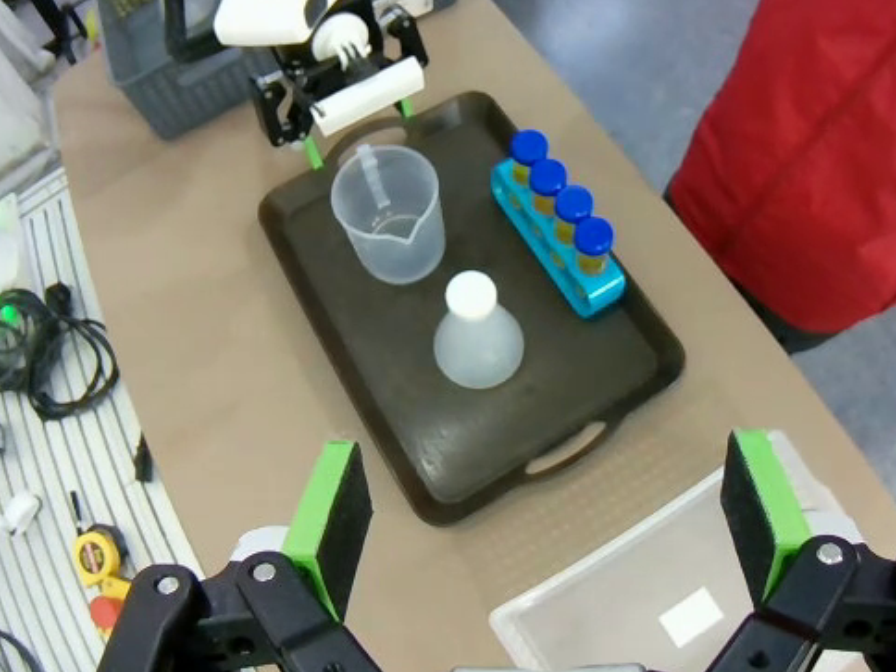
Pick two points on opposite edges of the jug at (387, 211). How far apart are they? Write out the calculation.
True size ≈ 12.9 cm
Opposite edges: (387, 145), (387, 282)
Size in pixels = 282 − 145 = 137 px
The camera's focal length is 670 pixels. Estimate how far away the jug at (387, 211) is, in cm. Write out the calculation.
Distance from the camera = focal length × true size / size in pixels = 670 × 12.9 / 137 = 63.1 cm
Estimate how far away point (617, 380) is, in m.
0.626
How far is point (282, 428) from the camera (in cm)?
59.9
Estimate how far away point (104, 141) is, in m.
0.736
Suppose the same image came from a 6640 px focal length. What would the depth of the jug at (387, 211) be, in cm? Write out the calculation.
Distance from the camera = focal length × true size / size in pixels = 6640 × 12.9 / 137 = 625.2 cm
